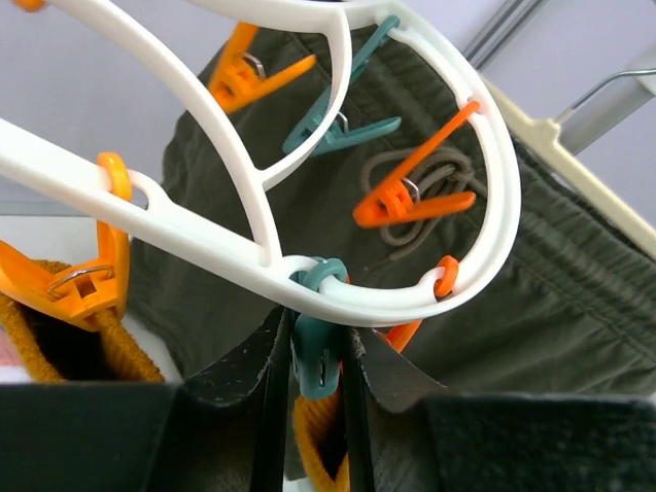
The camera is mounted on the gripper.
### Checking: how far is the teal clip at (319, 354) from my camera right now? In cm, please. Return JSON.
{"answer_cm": 11.4}

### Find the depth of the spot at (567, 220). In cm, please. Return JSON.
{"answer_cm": 22.5}

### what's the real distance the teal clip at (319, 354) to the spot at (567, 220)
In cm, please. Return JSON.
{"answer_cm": 18.3}

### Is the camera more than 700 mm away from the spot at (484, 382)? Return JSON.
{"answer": false}

